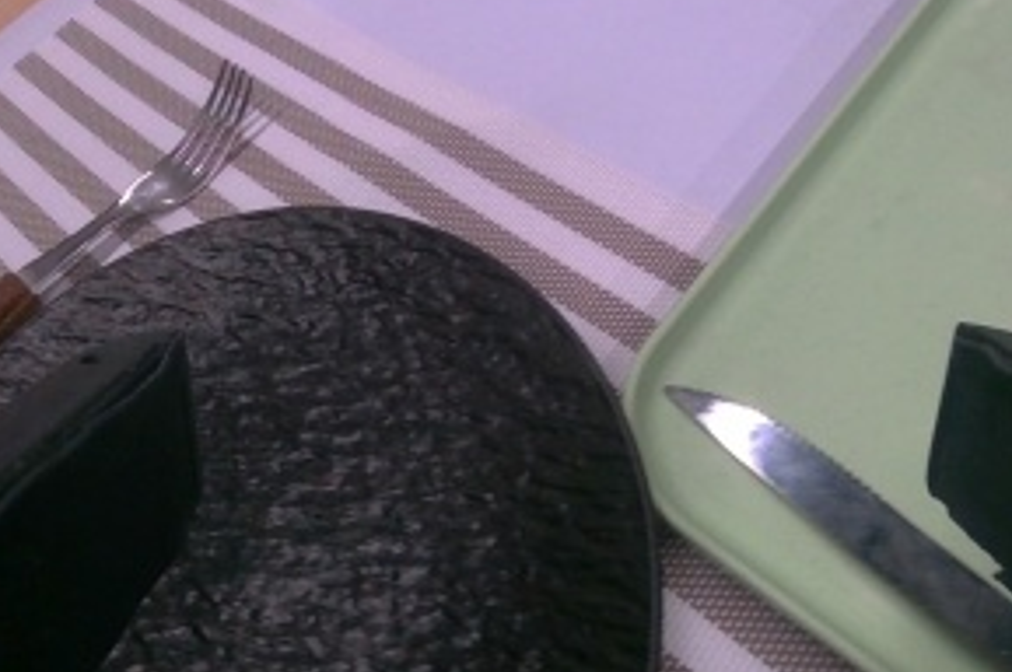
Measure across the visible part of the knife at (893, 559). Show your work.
Physical span ≈ 1.4 cm
Edge pixels: (880, 576), (917, 529)
Span in the image = √((917 - 880)² + (576 - 529)²) = 60 px
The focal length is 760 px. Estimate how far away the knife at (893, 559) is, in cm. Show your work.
Depth = focal length × physical span / span in the image = 760 × 1.4 / 60 = 17.7 cm
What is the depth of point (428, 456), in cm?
19.5
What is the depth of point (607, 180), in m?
0.240
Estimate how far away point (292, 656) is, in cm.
18.0
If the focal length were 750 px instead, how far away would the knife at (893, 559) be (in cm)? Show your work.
Depth = focal length × physical span / span in the image = 750 × 1.4 / 60 = 17.5 cm
